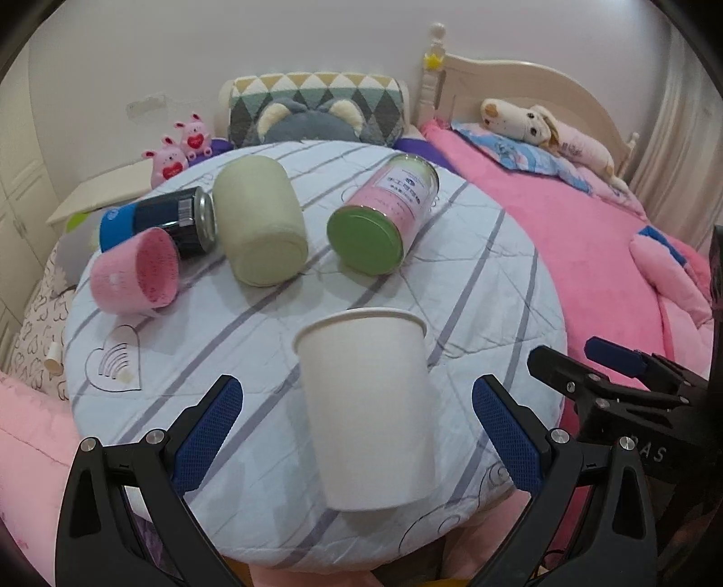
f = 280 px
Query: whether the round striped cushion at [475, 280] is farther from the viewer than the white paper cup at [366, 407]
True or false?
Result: true
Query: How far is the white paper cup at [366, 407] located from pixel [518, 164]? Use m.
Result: ~1.058 meters
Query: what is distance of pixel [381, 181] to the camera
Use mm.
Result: ~217 millimeters
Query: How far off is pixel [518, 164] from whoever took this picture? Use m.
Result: ~0.808 meters
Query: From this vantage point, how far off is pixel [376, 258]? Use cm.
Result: ~21.6 centimeters
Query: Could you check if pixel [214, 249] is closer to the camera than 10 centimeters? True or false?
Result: false
